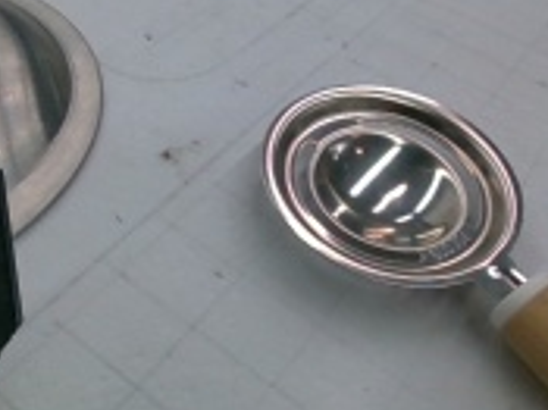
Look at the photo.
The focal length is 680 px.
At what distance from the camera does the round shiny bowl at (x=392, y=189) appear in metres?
0.196 m
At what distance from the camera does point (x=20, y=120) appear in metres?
0.201 m
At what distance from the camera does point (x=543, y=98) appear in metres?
0.248 m
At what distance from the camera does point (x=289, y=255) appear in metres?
0.184 m
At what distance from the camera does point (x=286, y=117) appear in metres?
0.201 m
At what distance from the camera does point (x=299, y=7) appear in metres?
0.266 m
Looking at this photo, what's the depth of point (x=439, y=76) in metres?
0.248 m
